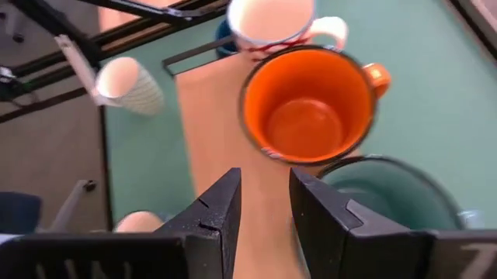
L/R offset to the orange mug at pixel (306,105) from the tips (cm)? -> Right 5.8 cm
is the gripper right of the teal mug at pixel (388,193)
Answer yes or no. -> No
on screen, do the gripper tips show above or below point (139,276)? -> Above
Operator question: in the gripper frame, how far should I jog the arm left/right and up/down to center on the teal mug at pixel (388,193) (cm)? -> Right 11.9 cm; down 7.1 cm
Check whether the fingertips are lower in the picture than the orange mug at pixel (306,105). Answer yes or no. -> Yes
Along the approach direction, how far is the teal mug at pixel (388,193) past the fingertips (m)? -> Around 0.101 m
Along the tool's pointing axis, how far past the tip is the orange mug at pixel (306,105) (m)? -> Around 0.192 m
